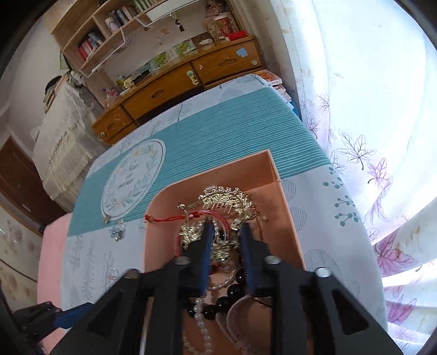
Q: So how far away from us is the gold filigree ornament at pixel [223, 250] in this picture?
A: 132mm
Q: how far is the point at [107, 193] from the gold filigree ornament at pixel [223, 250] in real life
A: 335mm
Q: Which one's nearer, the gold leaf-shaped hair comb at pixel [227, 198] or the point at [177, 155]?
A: the gold leaf-shaped hair comb at pixel [227, 198]
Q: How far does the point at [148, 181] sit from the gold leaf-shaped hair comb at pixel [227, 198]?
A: 174mm
